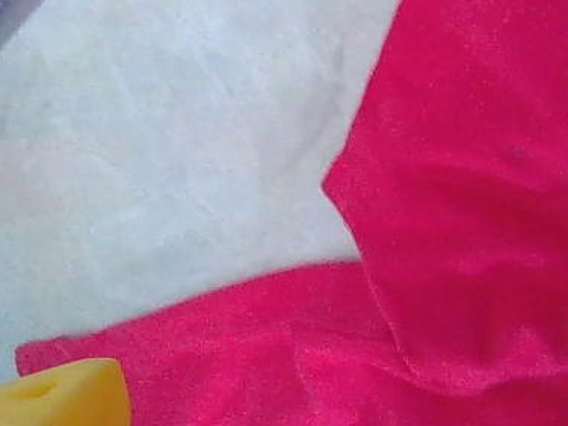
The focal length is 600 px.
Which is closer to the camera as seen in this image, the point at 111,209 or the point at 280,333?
the point at 280,333

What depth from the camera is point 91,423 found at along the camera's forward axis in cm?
8.9

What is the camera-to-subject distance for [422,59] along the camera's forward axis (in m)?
0.182

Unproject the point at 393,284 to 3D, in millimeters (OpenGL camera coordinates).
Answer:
(39, -25, -207)

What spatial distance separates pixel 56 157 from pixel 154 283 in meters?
0.120

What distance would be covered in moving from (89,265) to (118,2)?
168 mm

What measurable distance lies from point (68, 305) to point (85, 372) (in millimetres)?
363

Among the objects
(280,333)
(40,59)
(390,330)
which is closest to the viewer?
(390,330)

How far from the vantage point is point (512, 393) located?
0.185 m

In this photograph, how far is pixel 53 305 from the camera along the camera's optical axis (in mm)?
448

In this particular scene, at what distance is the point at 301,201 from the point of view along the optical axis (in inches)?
9.53

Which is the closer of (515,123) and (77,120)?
(515,123)

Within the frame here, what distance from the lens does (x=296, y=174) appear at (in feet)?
0.788

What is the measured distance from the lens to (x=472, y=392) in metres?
0.192

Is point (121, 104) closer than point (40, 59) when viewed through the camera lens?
Yes

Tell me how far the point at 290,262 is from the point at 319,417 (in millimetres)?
67

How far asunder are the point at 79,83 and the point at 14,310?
0.775ft

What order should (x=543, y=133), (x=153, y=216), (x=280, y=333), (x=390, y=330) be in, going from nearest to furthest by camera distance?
(x=543, y=133) → (x=390, y=330) → (x=280, y=333) → (x=153, y=216)

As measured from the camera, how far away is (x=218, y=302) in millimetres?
296

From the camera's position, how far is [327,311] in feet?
0.780

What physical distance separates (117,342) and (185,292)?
8.9 cm

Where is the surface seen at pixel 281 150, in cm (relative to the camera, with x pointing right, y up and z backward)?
(-0.1, 2.6, -24.4)

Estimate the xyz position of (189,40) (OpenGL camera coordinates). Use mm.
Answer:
(-43, 79, -272)
